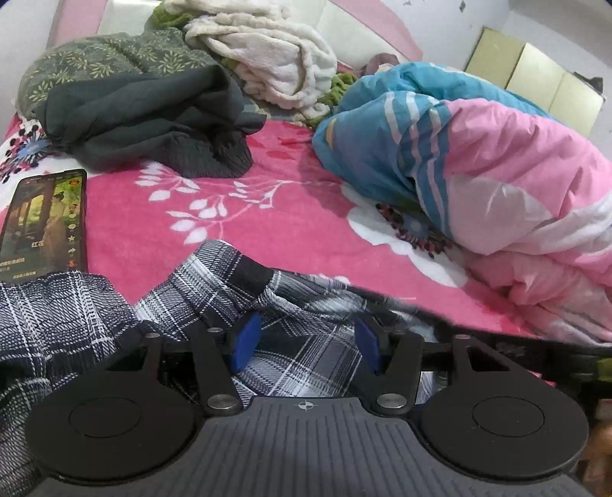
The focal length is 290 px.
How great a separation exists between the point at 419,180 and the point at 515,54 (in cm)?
202.5

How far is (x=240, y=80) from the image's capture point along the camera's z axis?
0.49 m

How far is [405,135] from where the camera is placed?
0.863ft

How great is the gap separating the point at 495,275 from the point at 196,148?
0.40m

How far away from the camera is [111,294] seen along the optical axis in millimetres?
96

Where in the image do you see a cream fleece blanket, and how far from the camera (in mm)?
(275,65), 463 mm

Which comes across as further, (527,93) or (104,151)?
(527,93)

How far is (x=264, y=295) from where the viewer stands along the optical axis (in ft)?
0.49

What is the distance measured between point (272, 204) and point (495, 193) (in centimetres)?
25.2

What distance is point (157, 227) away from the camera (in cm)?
19.4

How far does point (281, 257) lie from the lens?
0.744 feet

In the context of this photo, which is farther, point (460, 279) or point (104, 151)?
point (460, 279)

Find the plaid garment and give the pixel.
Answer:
(77, 317)

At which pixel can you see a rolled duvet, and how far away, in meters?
(478, 161), 0.262 meters

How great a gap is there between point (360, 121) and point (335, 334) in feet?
0.81

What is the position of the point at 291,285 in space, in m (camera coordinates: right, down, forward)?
(-0.009, 0.018, 0.159)

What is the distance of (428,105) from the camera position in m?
0.24

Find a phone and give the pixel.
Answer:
[46, 226]

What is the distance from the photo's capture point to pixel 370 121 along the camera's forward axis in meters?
0.28

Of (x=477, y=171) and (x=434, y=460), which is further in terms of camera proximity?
(x=477, y=171)

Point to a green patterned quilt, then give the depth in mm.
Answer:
(96, 61), 290 mm

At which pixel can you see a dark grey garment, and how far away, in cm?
(153, 130), 23.4 cm

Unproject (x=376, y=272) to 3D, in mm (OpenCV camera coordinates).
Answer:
(67, 19, 272)
